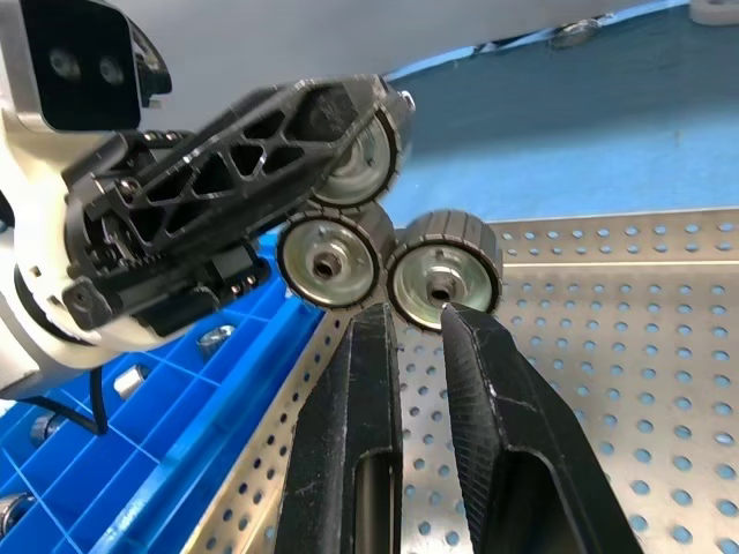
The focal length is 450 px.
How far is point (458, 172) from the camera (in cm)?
42.5
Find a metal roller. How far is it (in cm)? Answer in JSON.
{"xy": [447, 256], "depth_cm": 13.8}
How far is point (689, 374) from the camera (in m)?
0.22
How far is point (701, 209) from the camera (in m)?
0.25
